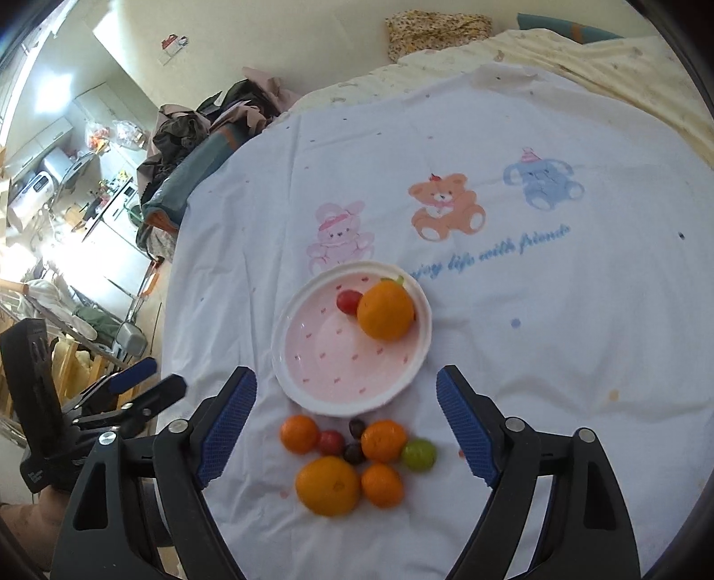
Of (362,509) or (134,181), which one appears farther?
(134,181)

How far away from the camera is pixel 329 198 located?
1.587 ft

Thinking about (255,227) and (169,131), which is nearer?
(255,227)

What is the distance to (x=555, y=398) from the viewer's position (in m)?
0.19

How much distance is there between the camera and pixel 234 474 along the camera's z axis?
25.5cm

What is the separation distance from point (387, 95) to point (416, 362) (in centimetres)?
78.0

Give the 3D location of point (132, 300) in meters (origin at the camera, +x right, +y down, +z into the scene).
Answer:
(-2.081, 0.083, 1.944)

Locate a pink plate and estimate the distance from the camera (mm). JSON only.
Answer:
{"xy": [313, 384], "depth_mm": 307}

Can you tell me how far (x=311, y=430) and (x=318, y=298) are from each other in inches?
6.95

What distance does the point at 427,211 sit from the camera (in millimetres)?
373

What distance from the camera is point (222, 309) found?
426 millimetres

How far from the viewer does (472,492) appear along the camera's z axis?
0.17 metres

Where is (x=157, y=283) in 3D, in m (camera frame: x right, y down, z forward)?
(-1.756, -0.069, 1.981)

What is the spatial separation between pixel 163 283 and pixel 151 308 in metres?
0.24

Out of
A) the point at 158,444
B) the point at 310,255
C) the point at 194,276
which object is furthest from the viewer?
the point at 194,276

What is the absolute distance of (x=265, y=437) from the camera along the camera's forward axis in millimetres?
278

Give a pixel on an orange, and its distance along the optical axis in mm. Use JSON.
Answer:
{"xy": [385, 309], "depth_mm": 277}

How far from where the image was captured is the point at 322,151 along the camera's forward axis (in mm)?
572

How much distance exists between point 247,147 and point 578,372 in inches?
35.12
